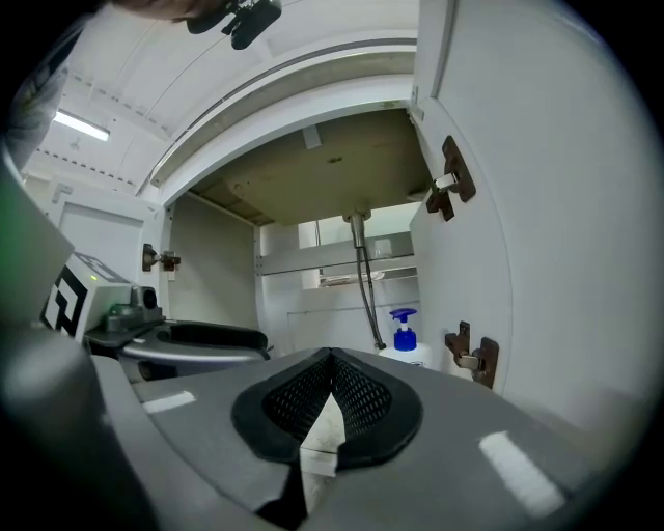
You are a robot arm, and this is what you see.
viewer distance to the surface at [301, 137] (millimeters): 223
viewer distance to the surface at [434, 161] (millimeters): 152
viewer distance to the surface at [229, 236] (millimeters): 519
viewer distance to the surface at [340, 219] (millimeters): 839
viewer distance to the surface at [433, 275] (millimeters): 251
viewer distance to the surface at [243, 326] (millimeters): 540
